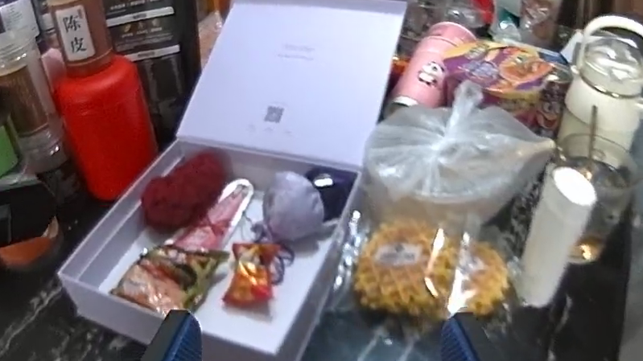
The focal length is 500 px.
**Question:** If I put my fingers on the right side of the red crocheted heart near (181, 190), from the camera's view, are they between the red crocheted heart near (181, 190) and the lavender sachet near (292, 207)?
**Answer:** Yes.

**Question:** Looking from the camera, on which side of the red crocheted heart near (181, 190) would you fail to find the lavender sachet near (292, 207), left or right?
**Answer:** Left.

